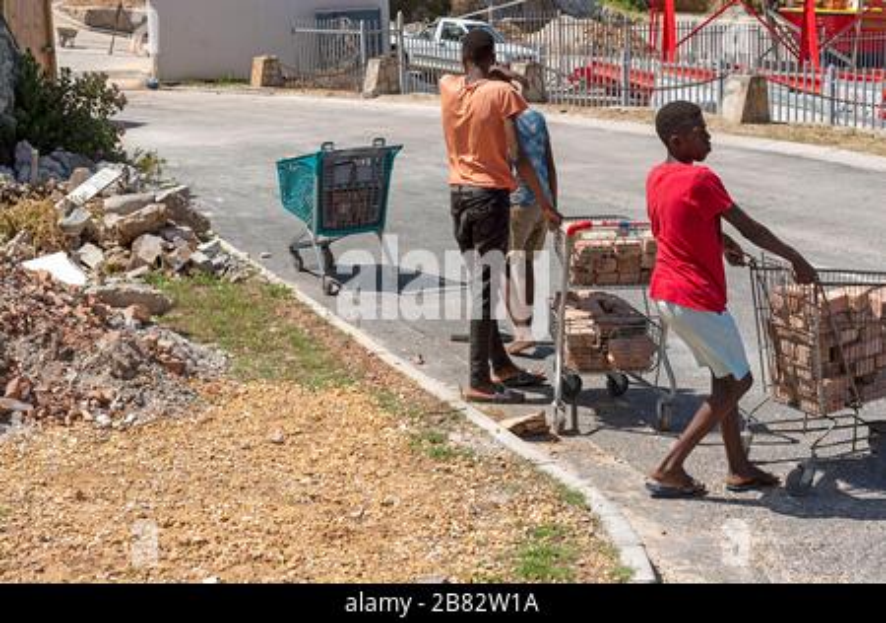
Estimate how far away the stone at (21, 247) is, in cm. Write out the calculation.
Edge pixels: (4, 255), (32, 243)
Physical size ~ 24.0 cm
Size in the image = sqrt((32 - 4)**2 + (255 - 243)**2) = 30 px
Focal length ~ 1490 px
Distance = focal length * physical size / size in the image = 1490 * 24.0 / 30 = 1192.0 cm
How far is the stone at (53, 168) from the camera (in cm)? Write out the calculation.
Edge pixels: (38, 169), (71, 169)
Physical size ~ 33.1 cm
Size in the image = 71 - 38 = 33 px
Distance = focal length * physical size / size in the image = 1490 * 33.1 / 33 = 1494.5 cm
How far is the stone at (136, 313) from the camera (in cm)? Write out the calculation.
Edge pixels: (124, 312), (151, 318)
Physical size ~ 18.1 cm
Size in the image = sqrt((151 - 124)**2 + (318 - 312)**2) = 28 px
Distance = focal length * physical size / size in the image = 1490 * 18.1 / 28 = 963.2 cm
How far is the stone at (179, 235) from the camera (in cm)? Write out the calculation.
Edge pixels: (159, 233), (198, 240)
Physical size ~ 34.0 cm
Size in the image = sqrt((198 - 159)**2 + (240 - 233)**2) = 40 px
Distance = focal length * physical size / size in the image = 1490 * 34.0 / 40 = 1266.5 cm
